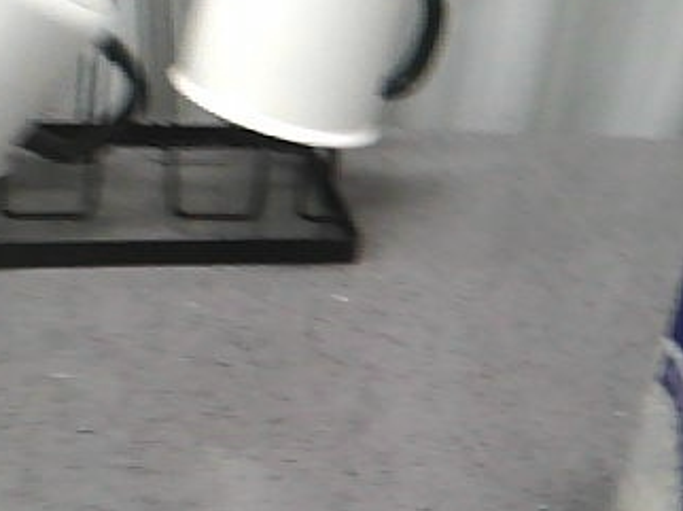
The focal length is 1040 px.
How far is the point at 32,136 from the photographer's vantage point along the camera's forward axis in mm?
469

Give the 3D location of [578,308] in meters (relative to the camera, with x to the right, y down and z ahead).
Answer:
(0.118, 0.026, 0.525)

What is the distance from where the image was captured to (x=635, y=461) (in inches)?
12.56

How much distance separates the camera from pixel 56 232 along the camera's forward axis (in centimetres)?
50.9

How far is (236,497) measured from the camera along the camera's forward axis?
38.3 centimetres

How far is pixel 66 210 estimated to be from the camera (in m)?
0.53

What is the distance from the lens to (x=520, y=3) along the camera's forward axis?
653 millimetres

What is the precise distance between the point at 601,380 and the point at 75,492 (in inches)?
9.30

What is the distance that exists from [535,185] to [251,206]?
19.0cm

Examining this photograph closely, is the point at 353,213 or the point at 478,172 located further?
the point at 478,172

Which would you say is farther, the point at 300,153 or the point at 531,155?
the point at 531,155

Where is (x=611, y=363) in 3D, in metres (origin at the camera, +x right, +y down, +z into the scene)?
(0.126, 0.050, 0.489)

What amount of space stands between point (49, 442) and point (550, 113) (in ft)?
1.45

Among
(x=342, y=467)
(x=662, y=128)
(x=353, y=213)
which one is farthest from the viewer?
(x=662, y=128)

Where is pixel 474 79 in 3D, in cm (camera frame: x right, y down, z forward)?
(8.7, -11.6, 68.1)

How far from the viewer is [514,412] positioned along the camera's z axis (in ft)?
1.47

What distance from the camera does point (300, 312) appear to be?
0.49 m

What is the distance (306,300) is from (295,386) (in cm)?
6.6

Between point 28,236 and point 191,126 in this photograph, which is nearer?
point 28,236

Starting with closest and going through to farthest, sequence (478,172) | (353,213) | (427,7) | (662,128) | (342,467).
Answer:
1. (342,467)
2. (427,7)
3. (353,213)
4. (478,172)
5. (662,128)

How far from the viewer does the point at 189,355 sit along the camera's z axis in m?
0.45

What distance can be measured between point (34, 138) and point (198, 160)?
0.14 m

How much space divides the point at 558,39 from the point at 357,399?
346 mm
